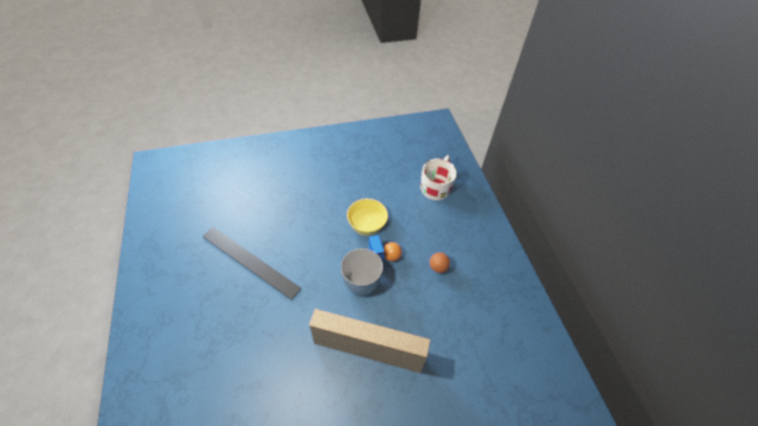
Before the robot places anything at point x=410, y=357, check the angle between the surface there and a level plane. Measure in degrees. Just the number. 89
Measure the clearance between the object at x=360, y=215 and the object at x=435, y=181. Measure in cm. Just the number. 12
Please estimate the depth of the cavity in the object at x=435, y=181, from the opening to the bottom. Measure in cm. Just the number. 6
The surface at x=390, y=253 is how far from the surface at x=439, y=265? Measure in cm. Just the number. 11
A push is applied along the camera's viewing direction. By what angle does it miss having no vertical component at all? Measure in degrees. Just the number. 53
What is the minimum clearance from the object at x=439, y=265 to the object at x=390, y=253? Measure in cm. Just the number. 6
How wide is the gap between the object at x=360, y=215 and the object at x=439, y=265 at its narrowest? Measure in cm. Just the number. 13
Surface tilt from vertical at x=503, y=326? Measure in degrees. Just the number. 90
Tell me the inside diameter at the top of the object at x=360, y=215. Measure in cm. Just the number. 9
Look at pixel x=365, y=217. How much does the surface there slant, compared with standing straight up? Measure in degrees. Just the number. 90
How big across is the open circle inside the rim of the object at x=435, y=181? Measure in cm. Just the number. 7
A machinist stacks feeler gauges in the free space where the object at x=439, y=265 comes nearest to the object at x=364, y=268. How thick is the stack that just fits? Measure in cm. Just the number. 11
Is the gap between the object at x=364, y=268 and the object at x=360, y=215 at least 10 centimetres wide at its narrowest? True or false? False.
